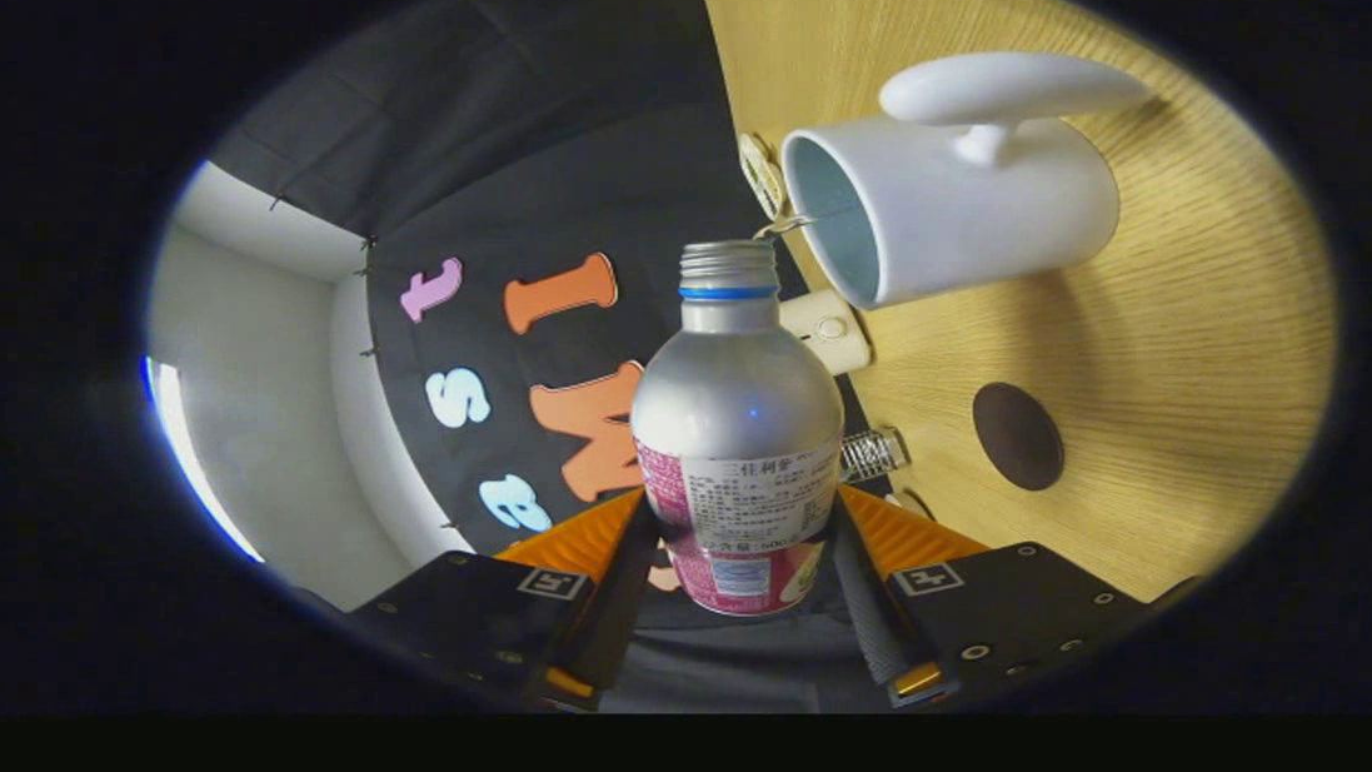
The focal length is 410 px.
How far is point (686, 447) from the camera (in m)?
0.096
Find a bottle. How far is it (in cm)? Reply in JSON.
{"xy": [737, 414], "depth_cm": 9.4}
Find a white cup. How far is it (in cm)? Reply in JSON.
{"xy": [953, 192], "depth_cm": 7.0}
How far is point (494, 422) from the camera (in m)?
0.779
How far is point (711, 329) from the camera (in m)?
0.103
